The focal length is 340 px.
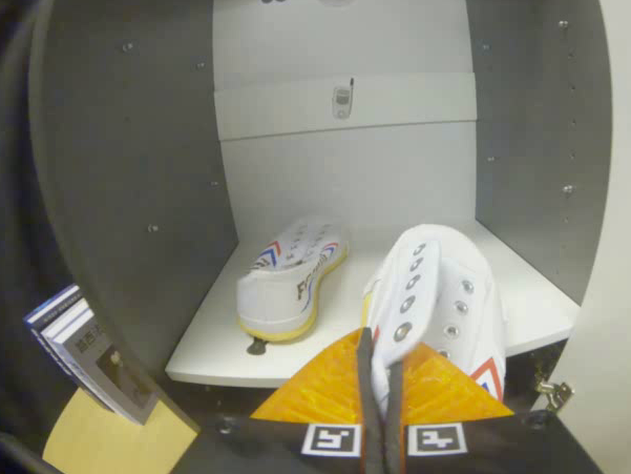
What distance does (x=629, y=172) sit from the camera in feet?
0.46

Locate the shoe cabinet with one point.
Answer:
[122, 120]

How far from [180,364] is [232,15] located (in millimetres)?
455

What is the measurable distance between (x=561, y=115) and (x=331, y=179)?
0.972ft

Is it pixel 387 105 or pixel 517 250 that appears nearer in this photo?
pixel 517 250

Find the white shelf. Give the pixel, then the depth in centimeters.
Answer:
[206, 350], 25.0 centimeters

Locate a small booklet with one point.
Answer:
[91,350]

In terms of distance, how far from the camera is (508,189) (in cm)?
33.5

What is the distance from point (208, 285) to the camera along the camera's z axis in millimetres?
347

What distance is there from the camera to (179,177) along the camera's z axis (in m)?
0.31

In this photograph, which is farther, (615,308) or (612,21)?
(615,308)

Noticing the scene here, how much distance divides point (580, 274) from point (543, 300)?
0.04m

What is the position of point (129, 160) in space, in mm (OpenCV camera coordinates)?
(-141, -58, 225)

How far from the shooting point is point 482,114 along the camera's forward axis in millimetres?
371

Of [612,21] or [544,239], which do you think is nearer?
[612,21]

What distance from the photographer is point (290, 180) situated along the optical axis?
1.474ft

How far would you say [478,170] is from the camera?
0.42 m

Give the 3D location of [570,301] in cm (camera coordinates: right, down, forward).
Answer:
(20.8, 7.1, 22.7)

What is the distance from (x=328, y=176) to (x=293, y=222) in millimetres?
83

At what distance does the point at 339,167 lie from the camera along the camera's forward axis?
0.44 metres
